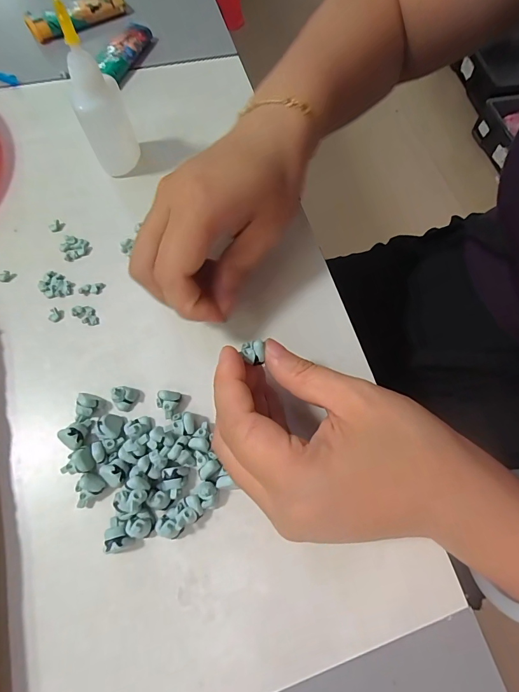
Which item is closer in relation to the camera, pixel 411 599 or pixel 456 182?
pixel 411 599

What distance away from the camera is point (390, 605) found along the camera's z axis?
16.9 cm

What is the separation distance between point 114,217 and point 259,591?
226mm

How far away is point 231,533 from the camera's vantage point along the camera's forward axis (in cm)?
17.7

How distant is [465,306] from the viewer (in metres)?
0.30

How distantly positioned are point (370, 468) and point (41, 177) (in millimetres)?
267

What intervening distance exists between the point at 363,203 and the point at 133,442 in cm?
137.3

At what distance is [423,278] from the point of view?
0.34 meters

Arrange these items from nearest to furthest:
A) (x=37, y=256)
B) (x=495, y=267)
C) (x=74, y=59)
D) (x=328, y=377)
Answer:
(x=328, y=377), (x=74, y=59), (x=37, y=256), (x=495, y=267)

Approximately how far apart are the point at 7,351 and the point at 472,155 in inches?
64.61

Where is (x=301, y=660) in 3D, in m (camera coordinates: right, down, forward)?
(0.018, 0.132, 0.161)

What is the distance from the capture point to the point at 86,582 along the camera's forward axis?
6.75 inches

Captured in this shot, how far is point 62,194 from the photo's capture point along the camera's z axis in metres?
0.24

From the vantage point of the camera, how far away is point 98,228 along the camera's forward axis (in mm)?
234

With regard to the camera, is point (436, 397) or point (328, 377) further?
point (436, 397)

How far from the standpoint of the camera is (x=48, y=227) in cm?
23.2

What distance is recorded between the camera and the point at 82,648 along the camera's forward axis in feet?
0.54

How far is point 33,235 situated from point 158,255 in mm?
121

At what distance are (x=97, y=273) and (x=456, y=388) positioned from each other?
0.27 metres

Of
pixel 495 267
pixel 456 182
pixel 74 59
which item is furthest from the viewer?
pixel 456 182

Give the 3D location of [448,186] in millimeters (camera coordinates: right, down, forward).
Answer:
(749, -634, 1366)

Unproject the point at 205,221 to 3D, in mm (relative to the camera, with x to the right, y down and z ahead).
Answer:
(-23, -54, 157)
